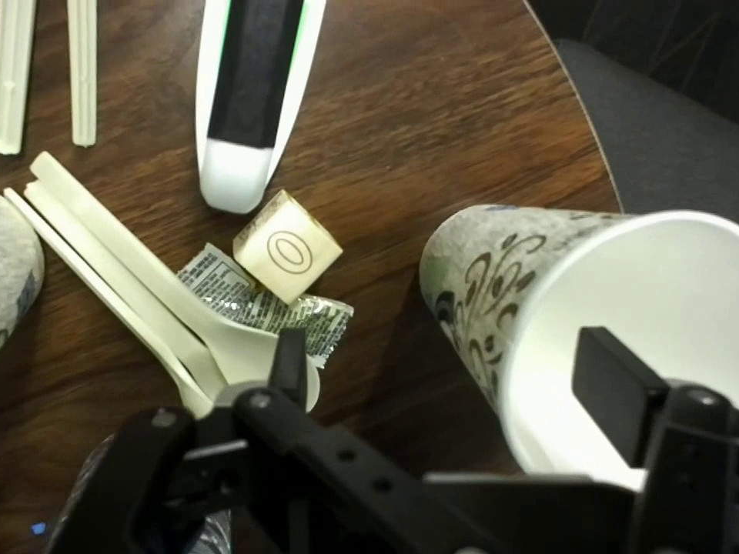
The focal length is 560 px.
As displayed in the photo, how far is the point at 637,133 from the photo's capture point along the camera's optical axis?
3.490 feet

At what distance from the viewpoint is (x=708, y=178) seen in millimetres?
1099

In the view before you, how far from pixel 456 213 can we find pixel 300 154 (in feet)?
0.244

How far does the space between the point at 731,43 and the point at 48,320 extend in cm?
178.0

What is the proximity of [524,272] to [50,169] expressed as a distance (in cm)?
18.4

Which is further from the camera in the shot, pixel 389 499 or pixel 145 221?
pixel 145 221

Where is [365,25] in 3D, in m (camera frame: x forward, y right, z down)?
(0.229, -0.002, -0.102)

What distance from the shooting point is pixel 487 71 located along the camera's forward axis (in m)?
0.244

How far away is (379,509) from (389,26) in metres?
0.202

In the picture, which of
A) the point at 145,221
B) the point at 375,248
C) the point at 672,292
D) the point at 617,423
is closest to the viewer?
the point at 617,423

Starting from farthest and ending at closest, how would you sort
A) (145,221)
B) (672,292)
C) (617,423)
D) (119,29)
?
(145,221), (119,29), (672,292), (617,423)

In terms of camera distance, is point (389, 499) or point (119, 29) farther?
point (119, 29)

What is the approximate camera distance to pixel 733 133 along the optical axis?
1093 mm

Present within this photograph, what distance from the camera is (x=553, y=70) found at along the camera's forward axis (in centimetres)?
25.0

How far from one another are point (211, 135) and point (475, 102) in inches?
4.86

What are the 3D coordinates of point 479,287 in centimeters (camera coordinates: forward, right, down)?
(18.1, 3.5, 0.3)

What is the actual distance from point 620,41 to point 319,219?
1.497m

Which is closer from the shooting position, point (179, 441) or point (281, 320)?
point (179, 441)

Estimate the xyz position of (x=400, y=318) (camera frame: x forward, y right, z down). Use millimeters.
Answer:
(271, 15, 20)

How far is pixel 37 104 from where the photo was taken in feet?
0.698

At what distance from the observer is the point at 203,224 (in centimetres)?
24.0

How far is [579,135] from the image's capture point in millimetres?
260

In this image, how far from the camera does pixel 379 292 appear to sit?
0.869ft
